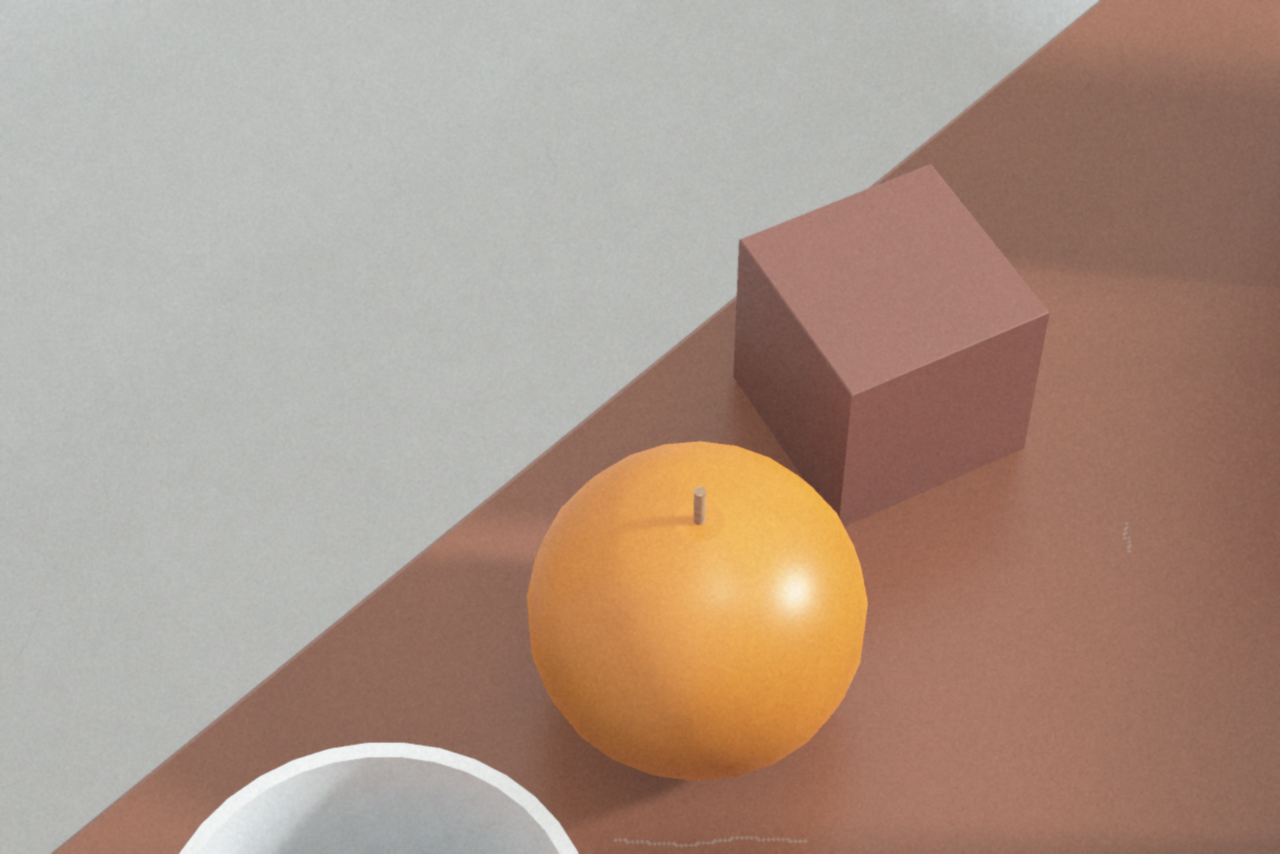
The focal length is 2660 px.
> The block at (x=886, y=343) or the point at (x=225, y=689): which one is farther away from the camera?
the point at (x=225, y=689)
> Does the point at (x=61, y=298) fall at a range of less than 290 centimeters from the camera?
yes
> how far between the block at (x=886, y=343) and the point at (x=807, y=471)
4.9 centimeters
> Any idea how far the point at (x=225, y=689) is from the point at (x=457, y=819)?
95.4 centimeters
